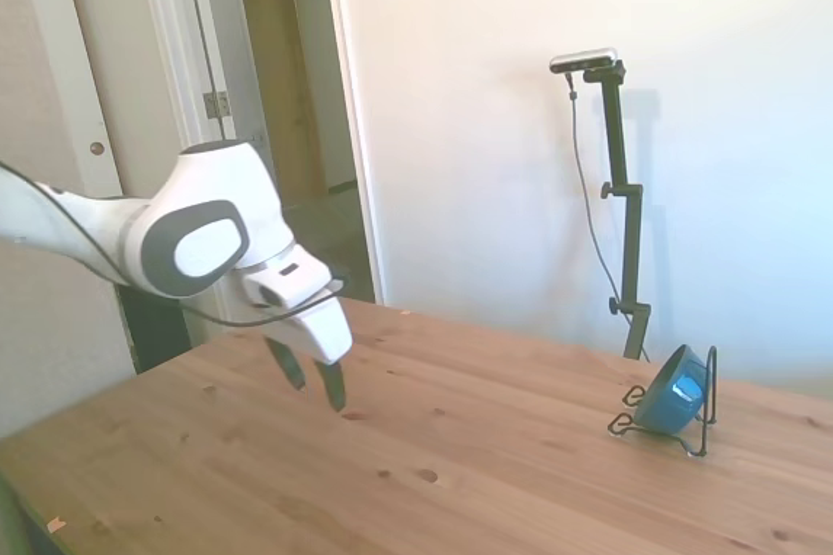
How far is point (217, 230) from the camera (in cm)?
55.5
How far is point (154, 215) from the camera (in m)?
0.54
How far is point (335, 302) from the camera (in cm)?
62.4
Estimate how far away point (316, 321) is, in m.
0.61
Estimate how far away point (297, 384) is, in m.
0.76
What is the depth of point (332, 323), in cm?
61.9
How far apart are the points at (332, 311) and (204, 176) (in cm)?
19.4
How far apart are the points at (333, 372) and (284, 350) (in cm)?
9.7
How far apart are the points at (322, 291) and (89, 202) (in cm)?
25.8
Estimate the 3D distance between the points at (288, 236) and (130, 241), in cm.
16.4
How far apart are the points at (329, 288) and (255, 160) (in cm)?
15.9
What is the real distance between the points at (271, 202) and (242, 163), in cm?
5.3
